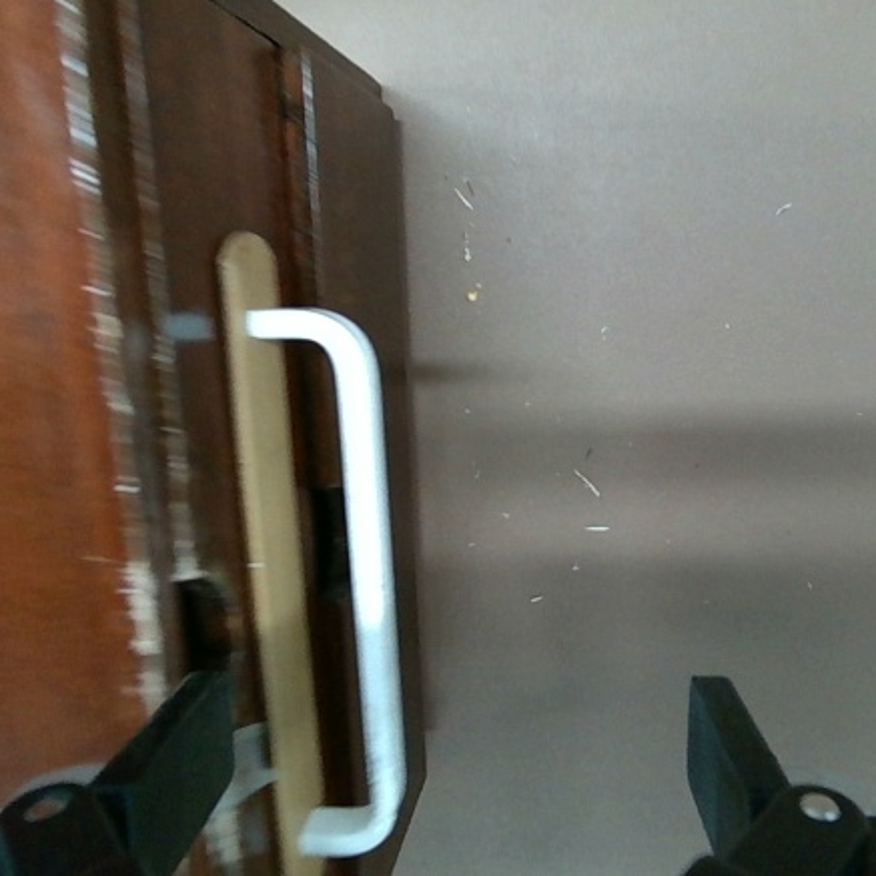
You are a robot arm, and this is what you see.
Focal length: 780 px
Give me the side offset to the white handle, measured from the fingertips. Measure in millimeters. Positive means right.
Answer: -41
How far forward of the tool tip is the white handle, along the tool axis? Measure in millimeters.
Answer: 59
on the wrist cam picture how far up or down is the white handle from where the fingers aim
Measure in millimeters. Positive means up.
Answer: -70
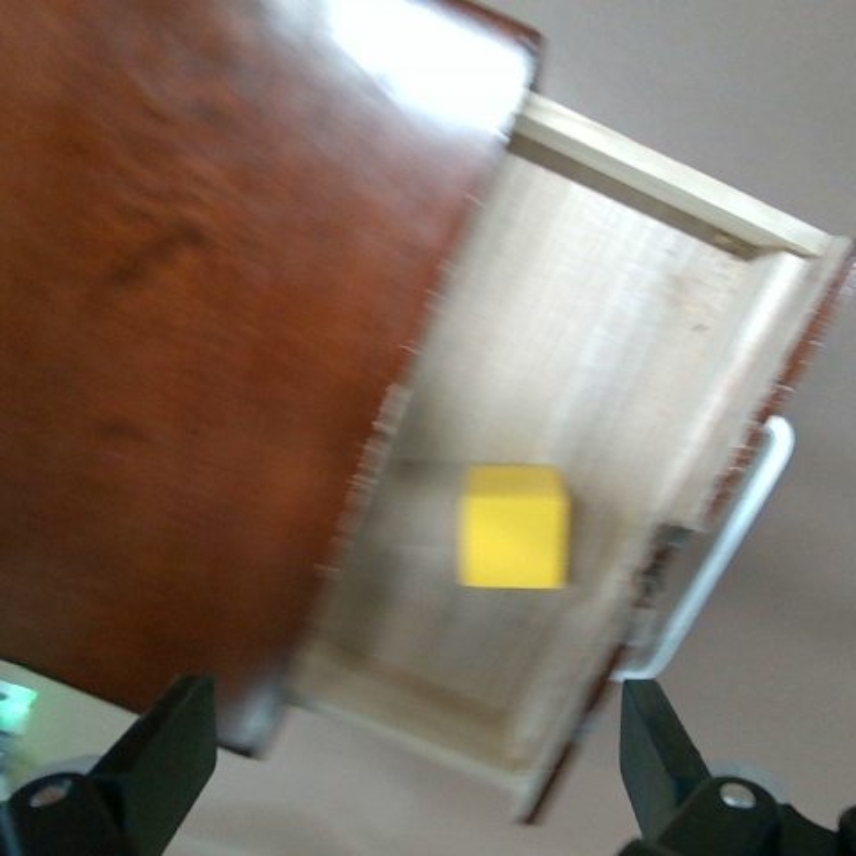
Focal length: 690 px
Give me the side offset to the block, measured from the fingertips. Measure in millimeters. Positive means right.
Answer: 35
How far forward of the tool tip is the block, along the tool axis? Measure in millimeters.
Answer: 170
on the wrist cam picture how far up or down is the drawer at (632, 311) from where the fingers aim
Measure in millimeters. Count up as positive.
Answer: 109
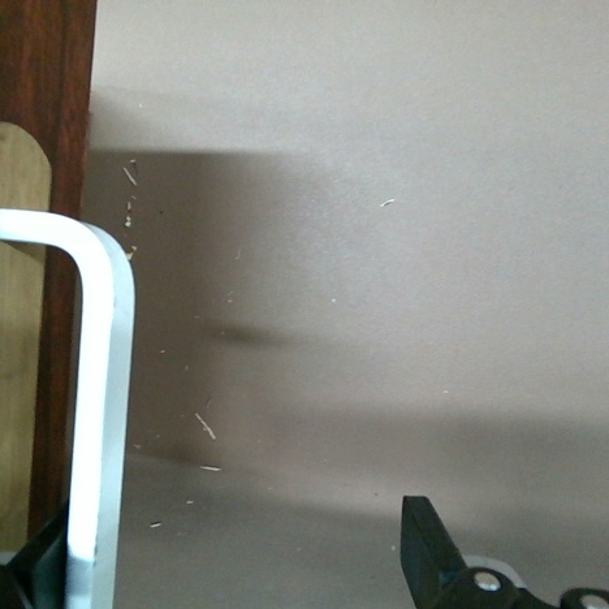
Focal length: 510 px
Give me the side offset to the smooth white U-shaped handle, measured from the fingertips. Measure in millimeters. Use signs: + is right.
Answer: -32
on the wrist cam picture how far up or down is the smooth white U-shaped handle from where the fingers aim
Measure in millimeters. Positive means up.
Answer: 81
